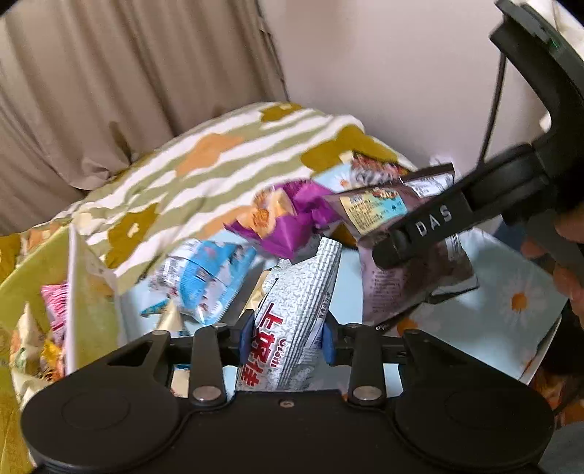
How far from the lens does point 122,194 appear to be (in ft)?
3.04

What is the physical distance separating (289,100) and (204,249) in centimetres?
140.2

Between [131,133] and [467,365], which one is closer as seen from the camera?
[467,365]

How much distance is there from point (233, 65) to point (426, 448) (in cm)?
153.0

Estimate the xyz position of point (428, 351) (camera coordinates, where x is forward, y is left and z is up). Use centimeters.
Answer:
(7.9, -4.8, -3.3)

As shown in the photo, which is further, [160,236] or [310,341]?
[160,236]

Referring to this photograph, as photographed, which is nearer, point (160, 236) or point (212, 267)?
point (212, 267)

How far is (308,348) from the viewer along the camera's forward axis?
12.4 cm

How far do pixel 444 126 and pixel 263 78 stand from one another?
3.328 ft

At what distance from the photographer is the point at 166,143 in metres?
1.15

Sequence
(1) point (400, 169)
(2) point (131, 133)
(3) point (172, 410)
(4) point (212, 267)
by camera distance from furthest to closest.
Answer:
(2) point (131, 133), (1) point (400, 169), (4) point (212, 267), (3) point (172, 410)

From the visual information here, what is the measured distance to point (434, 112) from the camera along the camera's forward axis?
697 mm

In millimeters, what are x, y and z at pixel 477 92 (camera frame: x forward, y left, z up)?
(514, -527, 447)

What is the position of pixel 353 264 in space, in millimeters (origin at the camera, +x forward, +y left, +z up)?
(289, -71, -12)

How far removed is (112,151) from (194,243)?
3.881 ft

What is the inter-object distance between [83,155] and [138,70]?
0.48m

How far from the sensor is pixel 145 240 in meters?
0.68

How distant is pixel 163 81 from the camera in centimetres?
104.4

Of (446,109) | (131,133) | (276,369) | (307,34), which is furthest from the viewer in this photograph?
(131,133)

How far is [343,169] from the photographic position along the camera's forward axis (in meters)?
0.42

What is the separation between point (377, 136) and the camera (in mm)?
1002

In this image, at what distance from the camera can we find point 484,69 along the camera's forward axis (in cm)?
44.5

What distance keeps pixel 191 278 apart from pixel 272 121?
941 millimetres
